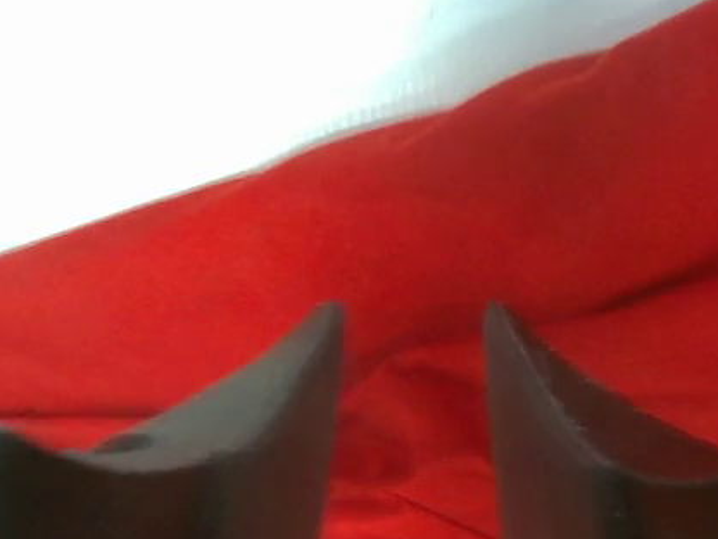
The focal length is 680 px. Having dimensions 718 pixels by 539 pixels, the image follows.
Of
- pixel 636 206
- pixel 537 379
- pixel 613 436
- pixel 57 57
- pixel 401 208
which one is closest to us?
pixel 613 436

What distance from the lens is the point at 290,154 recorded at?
222mm

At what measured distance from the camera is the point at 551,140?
0.568 ft

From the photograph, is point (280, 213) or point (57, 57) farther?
point (57, 57)

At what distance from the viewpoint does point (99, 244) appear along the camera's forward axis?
26.8 centimetres

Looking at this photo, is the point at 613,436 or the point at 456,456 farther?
the point at 456,456

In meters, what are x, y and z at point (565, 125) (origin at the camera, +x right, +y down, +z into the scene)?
(0.054, -0.038, 0.170)

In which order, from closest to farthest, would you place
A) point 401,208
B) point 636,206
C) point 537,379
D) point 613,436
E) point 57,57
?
point 613,436 < point 537,379 < point 636,206 < point 401,208 < point 57,57

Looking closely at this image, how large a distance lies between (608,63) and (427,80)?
0.06 m

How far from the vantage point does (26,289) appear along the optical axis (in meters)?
0.30

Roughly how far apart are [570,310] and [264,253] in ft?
0.34

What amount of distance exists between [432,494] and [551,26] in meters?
0.15

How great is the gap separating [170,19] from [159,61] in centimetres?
1.5

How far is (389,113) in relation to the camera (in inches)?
7.96

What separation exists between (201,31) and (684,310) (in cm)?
17.5

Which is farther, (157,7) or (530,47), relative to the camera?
(157,7)

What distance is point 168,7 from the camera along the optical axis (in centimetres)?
23.1

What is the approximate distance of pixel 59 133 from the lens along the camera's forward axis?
0.27m

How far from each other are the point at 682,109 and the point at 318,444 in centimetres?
11.5

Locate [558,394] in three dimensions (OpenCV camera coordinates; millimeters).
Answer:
(28, 18, 93)

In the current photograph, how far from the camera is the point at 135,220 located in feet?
0.84

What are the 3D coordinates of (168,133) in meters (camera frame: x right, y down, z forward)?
(-0.068, -0.049, 0.247)

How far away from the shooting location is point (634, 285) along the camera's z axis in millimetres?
176
